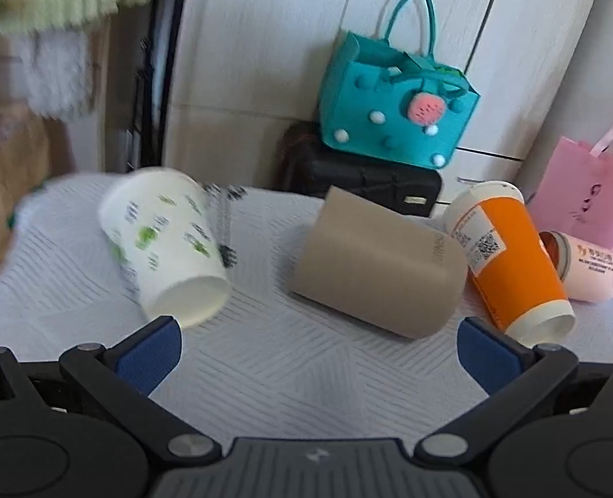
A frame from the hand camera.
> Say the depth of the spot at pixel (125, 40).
Maybe 93.6 centimeters.
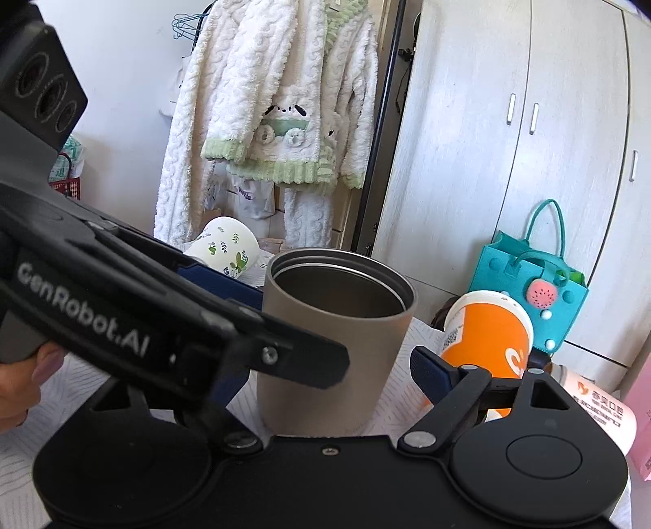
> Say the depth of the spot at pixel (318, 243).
Maybe 104.2 centimeters.
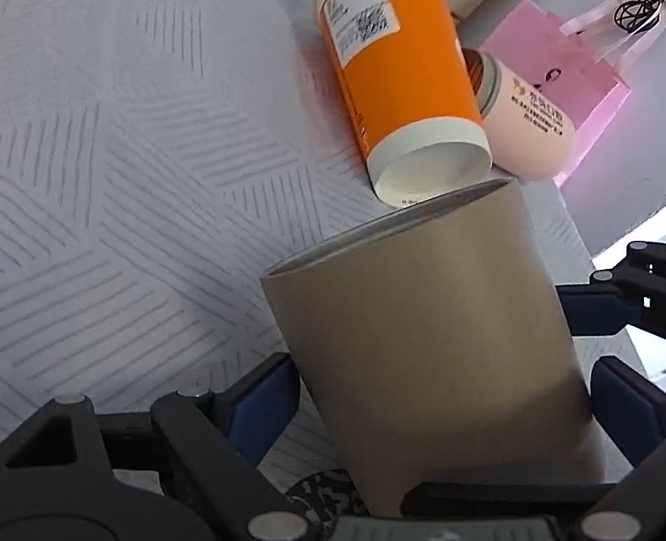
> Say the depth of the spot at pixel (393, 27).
Maybe 25.6 centimeters.
